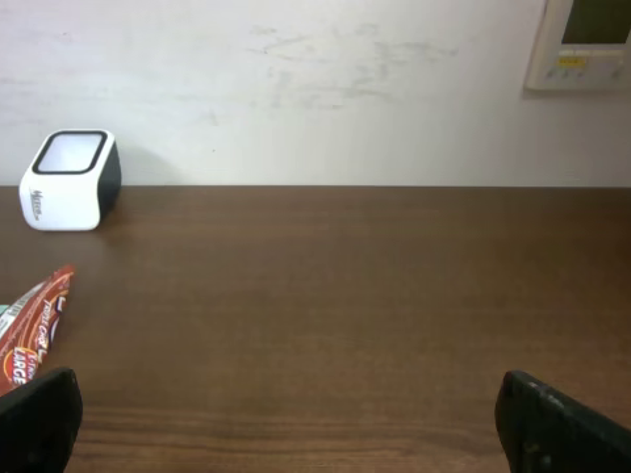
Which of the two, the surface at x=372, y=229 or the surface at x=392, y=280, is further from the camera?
The surface at x=372, y=229.
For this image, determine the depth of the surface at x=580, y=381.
12.9 in.
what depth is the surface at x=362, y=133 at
23.7 in.
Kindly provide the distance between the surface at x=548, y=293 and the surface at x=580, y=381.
4.5 in.
